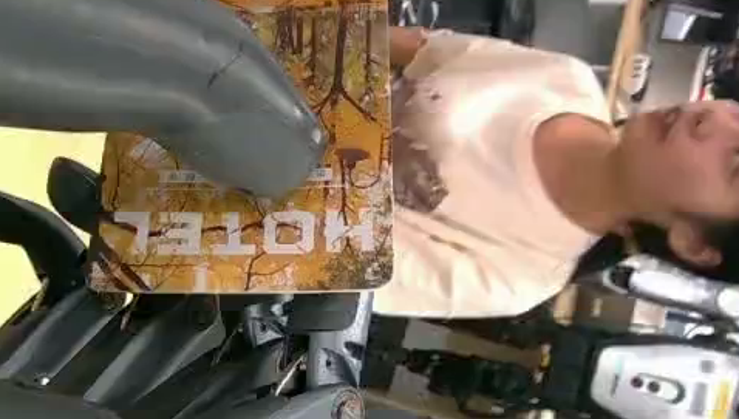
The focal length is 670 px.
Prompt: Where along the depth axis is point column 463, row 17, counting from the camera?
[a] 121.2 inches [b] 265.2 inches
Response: a

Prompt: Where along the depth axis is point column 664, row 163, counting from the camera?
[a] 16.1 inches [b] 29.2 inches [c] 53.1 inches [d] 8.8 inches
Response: b

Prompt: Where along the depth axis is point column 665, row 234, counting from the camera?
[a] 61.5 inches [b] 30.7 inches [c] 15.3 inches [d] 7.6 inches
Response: b

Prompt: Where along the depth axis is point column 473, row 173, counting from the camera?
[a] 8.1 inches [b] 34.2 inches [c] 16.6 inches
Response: b

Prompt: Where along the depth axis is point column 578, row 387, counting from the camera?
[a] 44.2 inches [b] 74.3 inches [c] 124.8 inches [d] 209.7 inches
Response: b

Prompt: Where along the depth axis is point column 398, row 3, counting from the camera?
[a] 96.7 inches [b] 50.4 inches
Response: a

